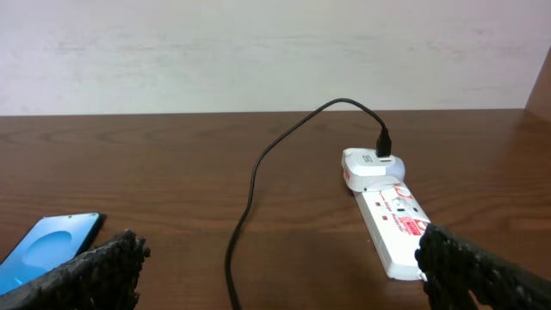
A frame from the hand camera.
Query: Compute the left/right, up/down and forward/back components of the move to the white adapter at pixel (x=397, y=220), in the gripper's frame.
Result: 13.2 cm to the right; 11.8 cm down; 17.2 cm forward
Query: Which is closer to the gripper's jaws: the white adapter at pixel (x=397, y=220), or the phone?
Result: white adapter
